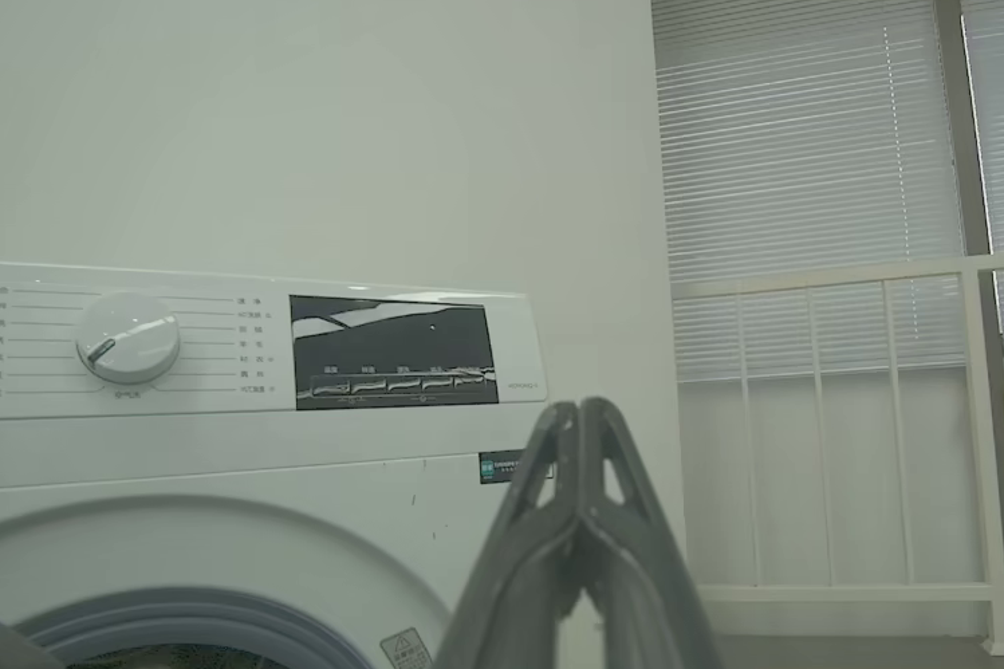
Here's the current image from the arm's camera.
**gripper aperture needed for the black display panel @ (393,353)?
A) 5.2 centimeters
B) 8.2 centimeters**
B) 8.2 centimeters

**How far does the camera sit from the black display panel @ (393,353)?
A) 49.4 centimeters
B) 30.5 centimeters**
A) 49.4 centimeters

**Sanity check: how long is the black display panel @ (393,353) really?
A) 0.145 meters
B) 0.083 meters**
A) 0.145 meters

